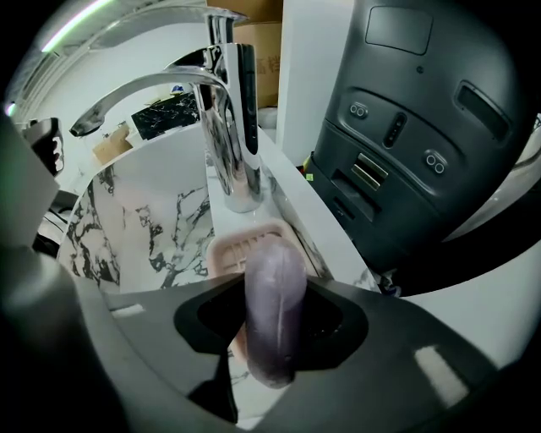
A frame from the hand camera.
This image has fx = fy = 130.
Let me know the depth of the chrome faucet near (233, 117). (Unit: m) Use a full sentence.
The chrome faucet near (233, 117) lies at roughly 0.078 m from the camera.
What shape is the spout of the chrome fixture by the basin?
The spout is a long, curved arc that bends downward at its end.
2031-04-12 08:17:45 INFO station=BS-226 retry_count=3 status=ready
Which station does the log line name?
BS-226
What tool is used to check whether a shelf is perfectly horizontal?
A spirit level
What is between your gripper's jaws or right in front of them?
A pale purple, elongated object with rounded ends is at the gripper's jaws.
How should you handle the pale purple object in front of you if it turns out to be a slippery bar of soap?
Grip it gently but firmly around its middle and move slowly so it doesn't slip out.
